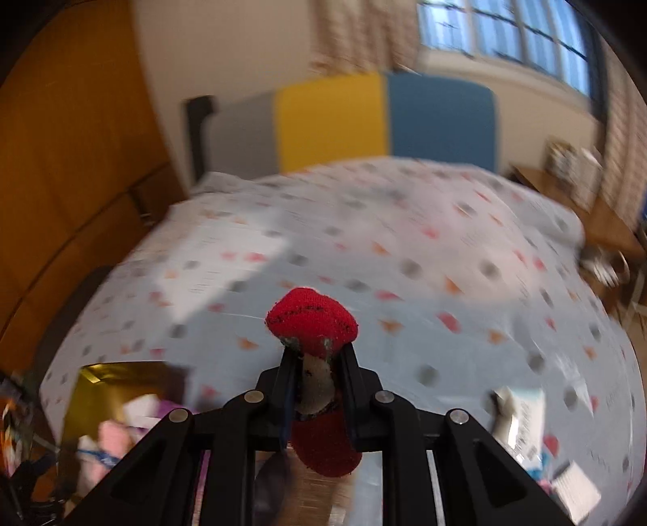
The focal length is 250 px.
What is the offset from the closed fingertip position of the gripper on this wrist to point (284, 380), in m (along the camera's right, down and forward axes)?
(-0.014, 0.002, -0.037)

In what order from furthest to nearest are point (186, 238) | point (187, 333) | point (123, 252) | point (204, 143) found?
1. point (123, 252)
2. point (204, 143)
3. point (186, 238)
4. point (187, 333)

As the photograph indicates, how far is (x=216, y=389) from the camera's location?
0.307 meters

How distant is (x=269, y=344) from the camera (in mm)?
355

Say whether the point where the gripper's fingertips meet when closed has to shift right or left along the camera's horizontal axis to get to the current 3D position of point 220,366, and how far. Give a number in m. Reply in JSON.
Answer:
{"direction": "left", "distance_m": 0.149}

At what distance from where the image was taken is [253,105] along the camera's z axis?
28.80 inches

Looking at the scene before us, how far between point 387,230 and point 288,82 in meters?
0.851

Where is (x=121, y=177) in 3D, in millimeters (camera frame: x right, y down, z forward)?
(-1027, -539, 893)

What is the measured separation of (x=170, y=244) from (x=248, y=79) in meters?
0.846

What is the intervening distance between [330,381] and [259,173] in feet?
3.020

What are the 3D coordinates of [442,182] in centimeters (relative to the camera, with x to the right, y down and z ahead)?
(30.0, -23.9, 51.2)

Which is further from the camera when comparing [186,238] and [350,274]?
[186,238]

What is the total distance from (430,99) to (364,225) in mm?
501

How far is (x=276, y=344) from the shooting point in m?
0.353

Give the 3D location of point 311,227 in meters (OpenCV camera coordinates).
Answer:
(-0.016, -0.126, 0.570)

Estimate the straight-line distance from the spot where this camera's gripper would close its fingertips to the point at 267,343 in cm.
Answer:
24.8

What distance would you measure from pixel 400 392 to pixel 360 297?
0.553 ft

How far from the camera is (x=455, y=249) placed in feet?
1.248

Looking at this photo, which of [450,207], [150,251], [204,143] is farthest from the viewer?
[204,143]

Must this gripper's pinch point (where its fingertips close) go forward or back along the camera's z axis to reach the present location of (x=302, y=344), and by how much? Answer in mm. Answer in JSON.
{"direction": "back", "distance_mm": 22}

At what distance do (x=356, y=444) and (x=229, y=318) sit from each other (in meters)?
0.377

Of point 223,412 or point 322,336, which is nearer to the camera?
point 223,412

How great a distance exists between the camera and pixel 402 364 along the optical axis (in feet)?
0.984

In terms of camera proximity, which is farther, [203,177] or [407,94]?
[203,177]

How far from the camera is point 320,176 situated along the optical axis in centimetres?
75.5

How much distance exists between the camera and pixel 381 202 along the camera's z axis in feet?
1.859

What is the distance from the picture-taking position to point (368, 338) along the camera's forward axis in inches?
13.31
